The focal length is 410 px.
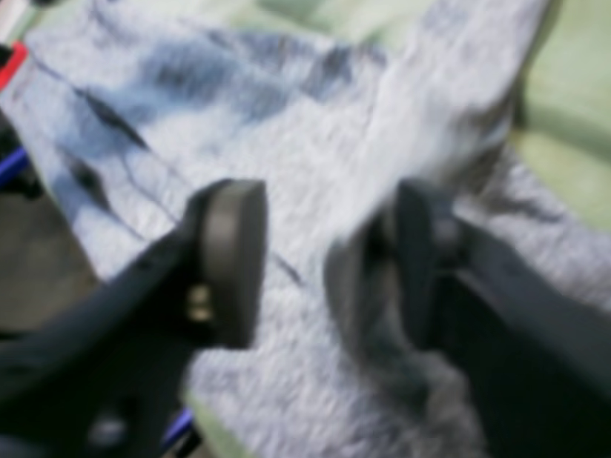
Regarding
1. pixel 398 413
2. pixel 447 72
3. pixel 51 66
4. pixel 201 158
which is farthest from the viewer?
pixel 51 66

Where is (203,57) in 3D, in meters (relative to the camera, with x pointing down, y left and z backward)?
(-0.122, 0.072, -0.293)

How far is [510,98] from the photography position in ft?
0.595

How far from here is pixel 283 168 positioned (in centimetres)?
23.0

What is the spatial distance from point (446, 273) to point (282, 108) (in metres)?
0.188

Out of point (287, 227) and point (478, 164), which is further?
point (287, 227)

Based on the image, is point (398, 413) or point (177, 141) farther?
point (177, 141)

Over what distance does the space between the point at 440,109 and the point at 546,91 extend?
0.049 metres

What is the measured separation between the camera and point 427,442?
0.151 metres

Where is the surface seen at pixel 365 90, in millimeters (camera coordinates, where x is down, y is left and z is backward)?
(-77, -34, -223)

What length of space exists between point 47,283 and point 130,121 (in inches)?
64.21

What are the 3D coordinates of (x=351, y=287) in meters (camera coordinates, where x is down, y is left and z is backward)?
(0.024, -0.019, -0.166)

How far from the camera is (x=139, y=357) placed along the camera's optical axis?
0.072 metres

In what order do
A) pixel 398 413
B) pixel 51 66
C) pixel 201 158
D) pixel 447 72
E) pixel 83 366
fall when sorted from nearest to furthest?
pixel 83 366 < pixel 398 413 < pixel 447 72 < pixel 201 158 < pixel 51 66

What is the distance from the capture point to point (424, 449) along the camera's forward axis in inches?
5.94

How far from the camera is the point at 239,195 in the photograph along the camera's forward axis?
0.092 m

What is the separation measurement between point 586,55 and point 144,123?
0.904 feet

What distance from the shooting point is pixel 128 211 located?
0.929 ft

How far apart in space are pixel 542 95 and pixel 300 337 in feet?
0.509

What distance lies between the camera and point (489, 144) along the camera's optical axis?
0.563 feet

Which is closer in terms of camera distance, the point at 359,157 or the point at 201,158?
the point at 359,157

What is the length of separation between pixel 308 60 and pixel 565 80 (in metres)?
0.141

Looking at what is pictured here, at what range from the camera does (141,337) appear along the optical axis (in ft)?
0.239
